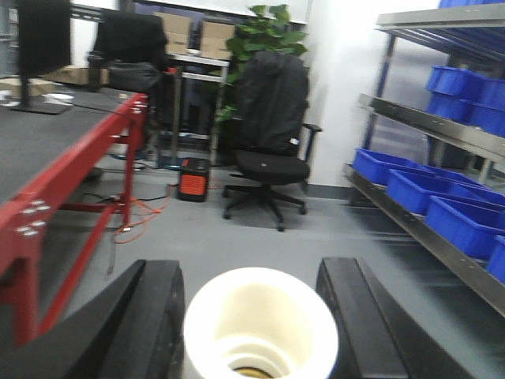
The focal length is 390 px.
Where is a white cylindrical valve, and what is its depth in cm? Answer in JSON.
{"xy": [256, 323], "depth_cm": 10.7}
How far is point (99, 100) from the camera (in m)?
1.740
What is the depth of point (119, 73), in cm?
259.4
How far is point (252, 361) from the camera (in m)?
0.104
